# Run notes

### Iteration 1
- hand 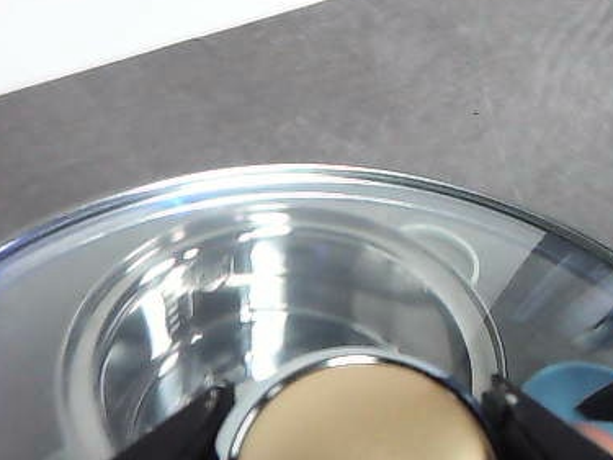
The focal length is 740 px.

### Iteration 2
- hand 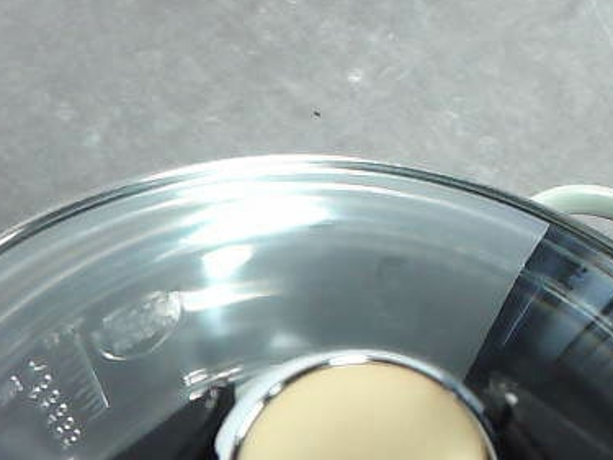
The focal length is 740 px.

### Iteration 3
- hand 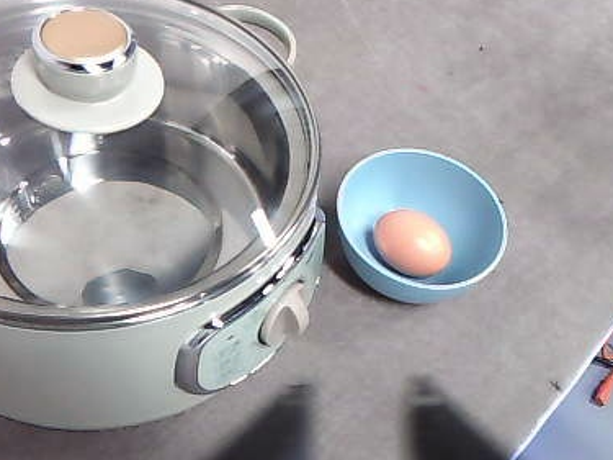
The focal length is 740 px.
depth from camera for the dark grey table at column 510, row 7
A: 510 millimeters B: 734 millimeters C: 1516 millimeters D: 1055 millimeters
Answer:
B: 734 millimeters
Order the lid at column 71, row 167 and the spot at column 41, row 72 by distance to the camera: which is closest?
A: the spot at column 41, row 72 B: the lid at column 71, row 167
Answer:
A: the spot at column 41, row 72
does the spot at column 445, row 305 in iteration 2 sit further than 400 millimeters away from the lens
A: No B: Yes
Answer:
A: No
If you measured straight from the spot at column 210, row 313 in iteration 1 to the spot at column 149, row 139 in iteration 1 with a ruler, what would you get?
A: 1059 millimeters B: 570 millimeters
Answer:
B: 570 millimeters
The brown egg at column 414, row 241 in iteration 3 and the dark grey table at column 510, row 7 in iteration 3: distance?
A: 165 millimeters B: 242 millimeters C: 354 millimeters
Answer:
C: 354 millimeters
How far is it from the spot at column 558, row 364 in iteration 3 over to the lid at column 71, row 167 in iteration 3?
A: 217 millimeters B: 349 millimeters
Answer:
B: 349 millimeters
